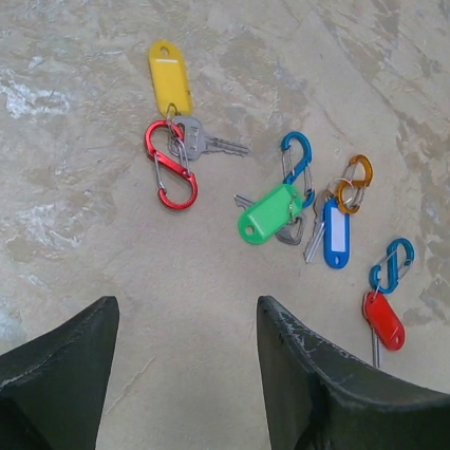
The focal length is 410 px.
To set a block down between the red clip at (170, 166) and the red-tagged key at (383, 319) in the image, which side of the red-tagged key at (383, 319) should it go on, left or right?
left
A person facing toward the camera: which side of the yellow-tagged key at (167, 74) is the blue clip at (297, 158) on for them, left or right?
left
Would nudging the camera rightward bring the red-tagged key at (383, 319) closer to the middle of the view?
yes
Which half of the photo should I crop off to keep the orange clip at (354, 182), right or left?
left
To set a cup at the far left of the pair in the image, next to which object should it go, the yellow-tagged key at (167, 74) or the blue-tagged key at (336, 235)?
the yellow-tagged key
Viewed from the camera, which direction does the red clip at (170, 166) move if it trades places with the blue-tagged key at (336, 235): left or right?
right
